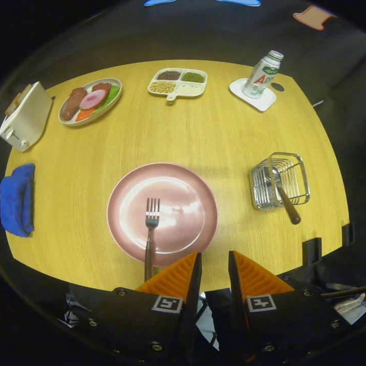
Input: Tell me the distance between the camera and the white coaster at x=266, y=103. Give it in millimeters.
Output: From the viewpoint of this photo, the white coaster at x=266, y=103 is 398 mm away.
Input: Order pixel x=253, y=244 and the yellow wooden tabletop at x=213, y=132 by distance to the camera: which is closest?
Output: Of pixel x=253, y=244 and the yellow wooden tabletop at x=213, y=132, the lower depth value goes to pixel x=253, y=244.
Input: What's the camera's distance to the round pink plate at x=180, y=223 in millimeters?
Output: The camera's distance to the round pink plate at x=180, y=223 comes out to 293 mm.
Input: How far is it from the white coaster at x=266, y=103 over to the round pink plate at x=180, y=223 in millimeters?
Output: The distance of the white coaster at x=266, y=103 from the round pink plate at x=180, y=223 is about 461 mm.
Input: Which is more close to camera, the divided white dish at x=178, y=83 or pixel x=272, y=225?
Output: For the divided white dish at x=178, y=83 versus pixel x=272, y=225, closer to the camera is pixel x=272, y=225.
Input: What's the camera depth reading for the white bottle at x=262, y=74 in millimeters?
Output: The estimated depth of the white bottle at x=262, y=74 from the camera is 300 mm.
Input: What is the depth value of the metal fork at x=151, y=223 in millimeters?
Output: In camera coordinates, the metal fork at x=151, y=223 has a depth of 289 mm.
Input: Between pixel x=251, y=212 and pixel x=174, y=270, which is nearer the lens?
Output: In the comparison between pixel x=174, y=270 and pixel x=251, y=212, the closer to the camera is pixel x=174, y=270.
